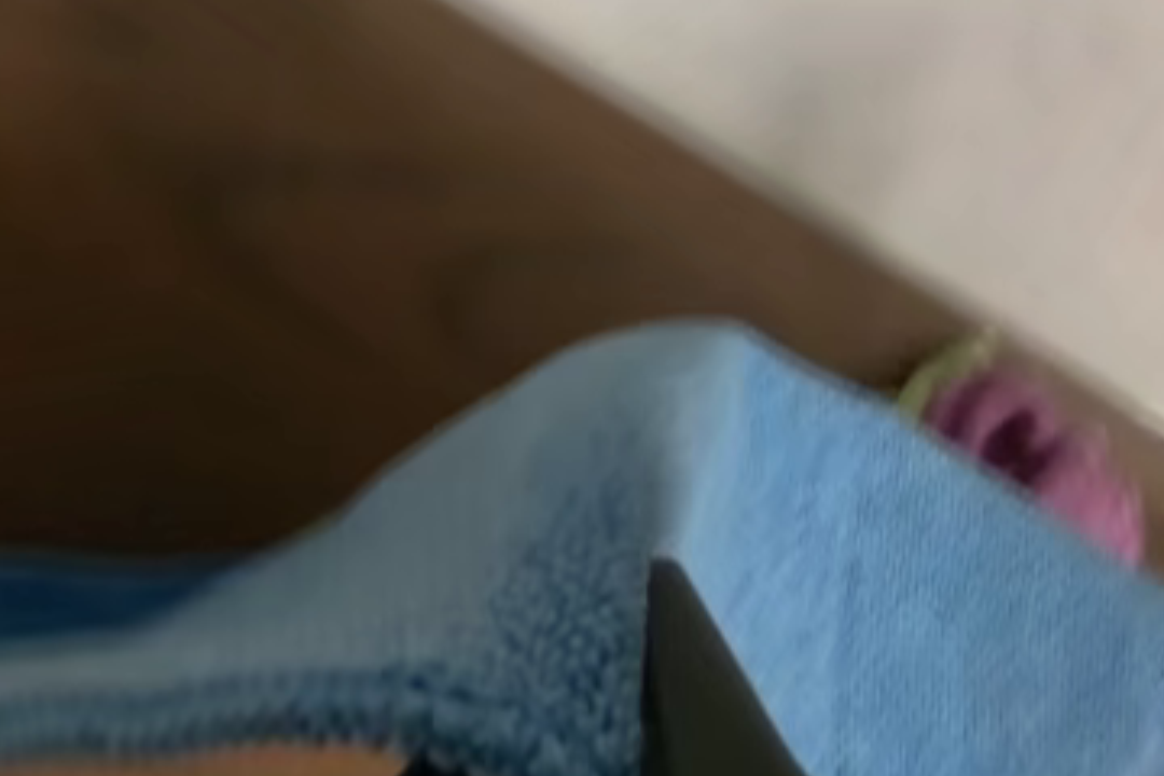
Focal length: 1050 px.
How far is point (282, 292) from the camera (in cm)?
30.8
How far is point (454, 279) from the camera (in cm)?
35.7
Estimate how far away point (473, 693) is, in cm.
6.9
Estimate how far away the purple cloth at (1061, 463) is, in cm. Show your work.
Actual span ≈ 11.2 cm
Endpoints: (952, 386), (1139, 519)
Apparent span = √((1139 - 952)² + (519 - 386)²) = 229 px
Depth = focal length × actual span / apparent span = 1050 × 11.2 / 229 = 51.4 cm
